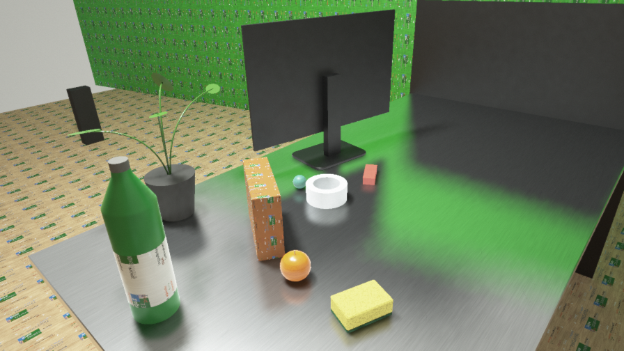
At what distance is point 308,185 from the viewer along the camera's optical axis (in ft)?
3.651

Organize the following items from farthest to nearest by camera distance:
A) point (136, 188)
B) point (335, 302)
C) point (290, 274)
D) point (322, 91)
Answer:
point (322, 91) → point (290, 274) → point (335, 302) → point (136, 188)

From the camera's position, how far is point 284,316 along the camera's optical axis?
754 mm

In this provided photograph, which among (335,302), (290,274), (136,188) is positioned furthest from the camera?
(290,274)

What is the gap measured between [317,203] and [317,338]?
440 millimetres

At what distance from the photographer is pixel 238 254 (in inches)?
36.42

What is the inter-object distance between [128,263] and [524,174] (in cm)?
111.8

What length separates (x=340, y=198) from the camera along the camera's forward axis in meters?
1.094

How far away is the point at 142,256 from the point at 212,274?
0.211 metres

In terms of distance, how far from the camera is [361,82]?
1386 millimetres

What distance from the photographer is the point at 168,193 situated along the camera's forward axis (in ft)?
3.297

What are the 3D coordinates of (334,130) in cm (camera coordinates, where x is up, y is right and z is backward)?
(14.9, 7.5, -135.0)

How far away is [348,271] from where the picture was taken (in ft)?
2.825

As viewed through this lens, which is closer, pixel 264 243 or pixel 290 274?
pixel 290 274

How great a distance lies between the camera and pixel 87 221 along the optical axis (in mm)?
2360

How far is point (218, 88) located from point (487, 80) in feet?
4.103

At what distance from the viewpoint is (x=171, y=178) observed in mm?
1024

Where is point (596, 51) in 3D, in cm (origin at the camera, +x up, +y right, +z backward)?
(46.2, 106.3, -151.9)

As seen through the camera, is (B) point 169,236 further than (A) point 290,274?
Yes

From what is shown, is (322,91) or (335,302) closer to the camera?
(335,302)

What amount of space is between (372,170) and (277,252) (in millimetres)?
469

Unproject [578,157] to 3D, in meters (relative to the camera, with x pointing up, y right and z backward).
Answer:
(0.061, 0.880, -1.343)

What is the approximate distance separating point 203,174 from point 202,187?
1716 millimetres
